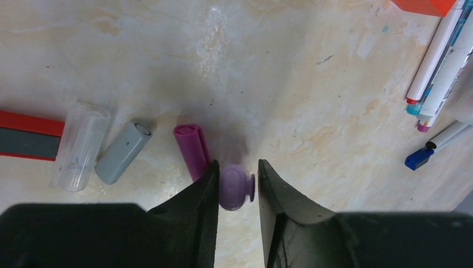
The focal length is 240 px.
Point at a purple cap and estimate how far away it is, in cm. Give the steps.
Pixel: (235, 188)
Opposite edges: (235, 210), (238, 165)
Size in the image = √((238 − 235)² + (210 − 165)²) = 45 px
Actual size ≈ 2.5 cm
Depth = focal length × actual size ÷ size in the image = 240 × 2.5 ÷ 45 = 13.3 cm
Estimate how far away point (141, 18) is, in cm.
9.3
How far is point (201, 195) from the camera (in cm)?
9.0
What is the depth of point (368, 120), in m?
0.199
